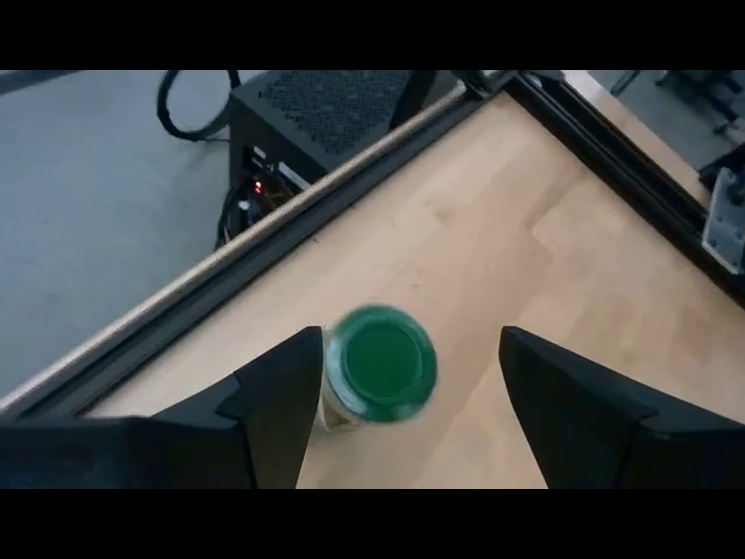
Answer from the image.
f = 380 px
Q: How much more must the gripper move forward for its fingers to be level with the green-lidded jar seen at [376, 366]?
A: Around 2.1 centimetres forward.
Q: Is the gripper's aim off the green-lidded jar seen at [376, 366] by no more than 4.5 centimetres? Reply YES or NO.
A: YES.
